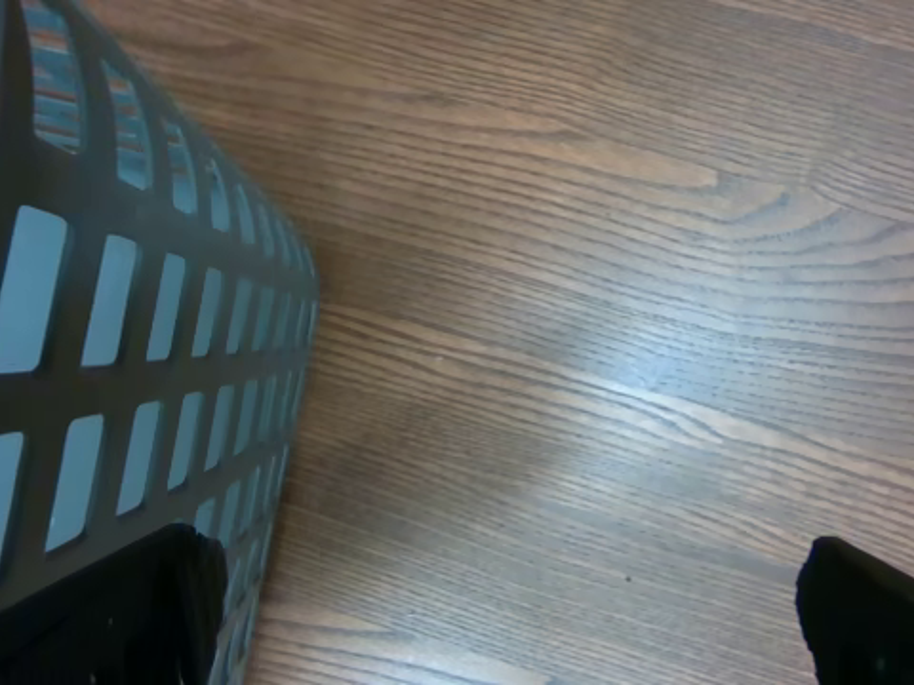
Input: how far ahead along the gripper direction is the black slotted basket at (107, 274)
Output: 4.3 centimeters
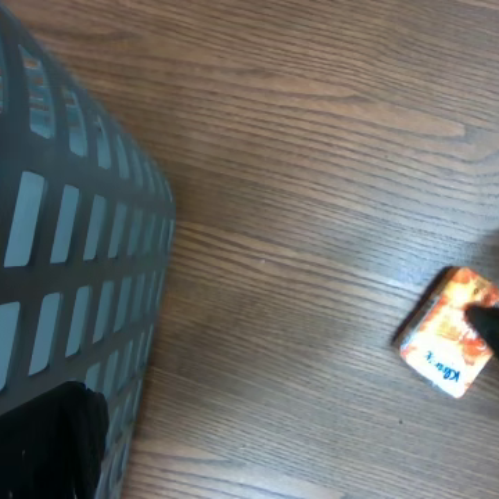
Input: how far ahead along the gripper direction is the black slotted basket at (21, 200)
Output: 4.0 centimeters
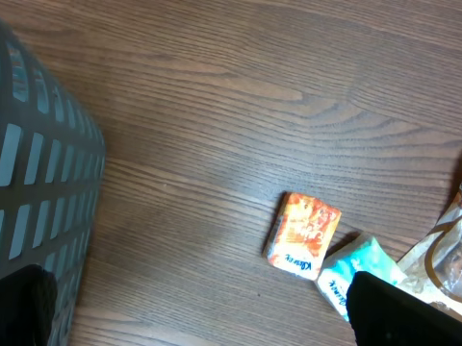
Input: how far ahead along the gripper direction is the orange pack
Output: 18.6 centimeters
